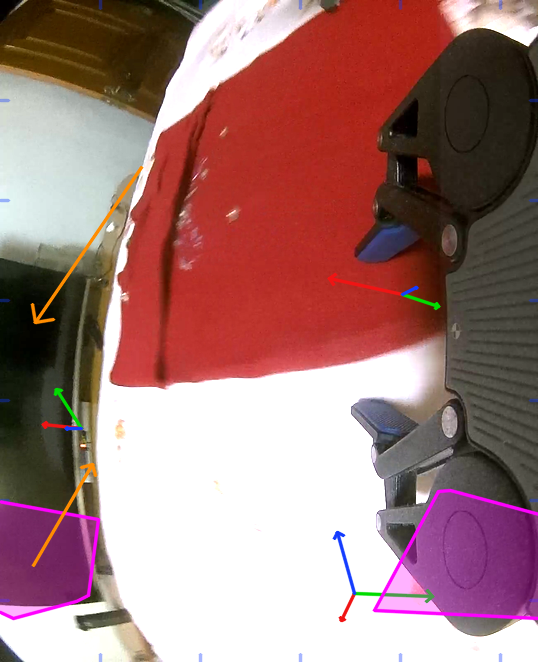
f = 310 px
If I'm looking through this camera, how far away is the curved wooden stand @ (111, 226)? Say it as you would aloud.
Ninety-six centimetres.

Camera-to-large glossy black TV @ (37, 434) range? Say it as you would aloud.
Sixty-nine centimetres.

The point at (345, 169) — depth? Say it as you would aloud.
Twenty centimetres.

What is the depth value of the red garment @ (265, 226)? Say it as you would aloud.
Twenty-four centimetres.

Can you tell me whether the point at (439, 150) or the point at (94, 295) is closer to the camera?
The point at (439, 150).

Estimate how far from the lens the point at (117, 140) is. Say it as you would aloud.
One hundred seventeen centimetres.

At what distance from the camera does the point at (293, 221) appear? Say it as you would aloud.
Twenty-two centimetres.

